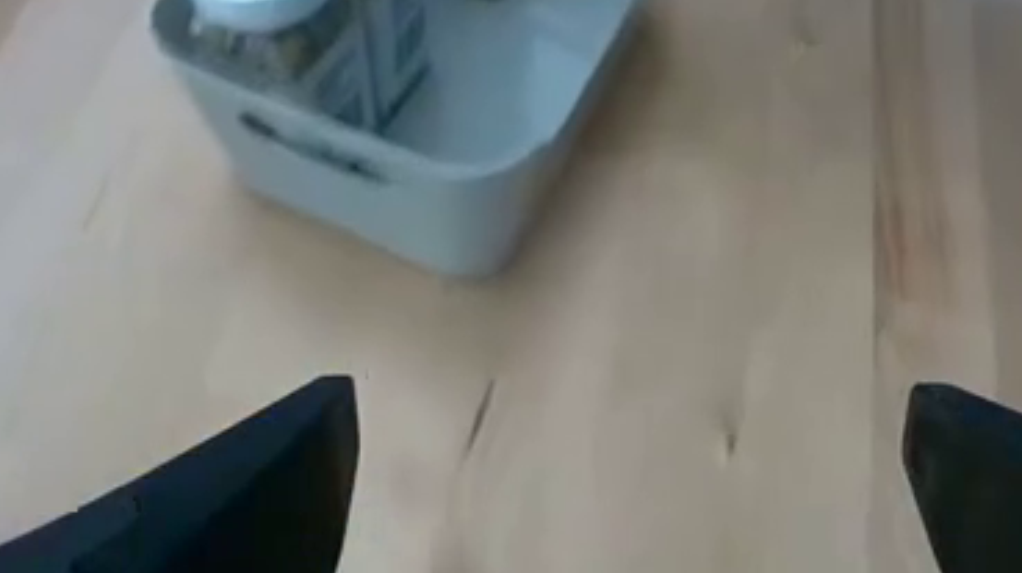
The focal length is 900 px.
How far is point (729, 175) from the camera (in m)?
0.37
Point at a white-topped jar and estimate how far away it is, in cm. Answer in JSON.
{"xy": [278, 31], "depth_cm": 27.1}
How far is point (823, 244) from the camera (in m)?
0.36
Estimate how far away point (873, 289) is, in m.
0.35
